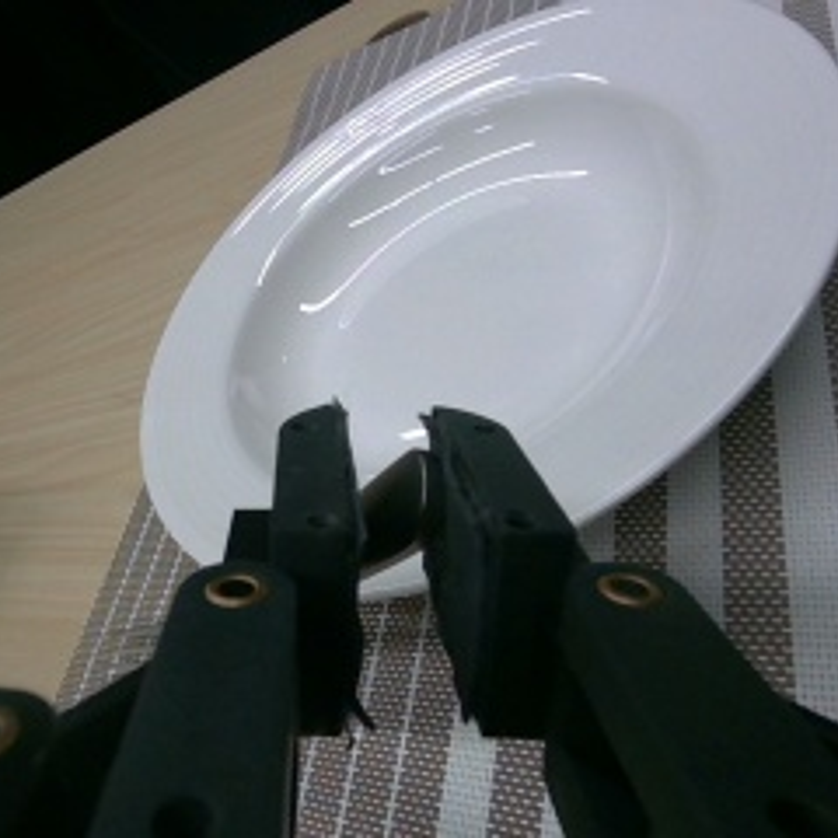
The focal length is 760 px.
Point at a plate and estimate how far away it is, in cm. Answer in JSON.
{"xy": [535, 253], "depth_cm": 23.7}
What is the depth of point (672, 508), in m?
0.171
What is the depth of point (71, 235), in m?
0.542
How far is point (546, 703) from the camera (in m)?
0.078
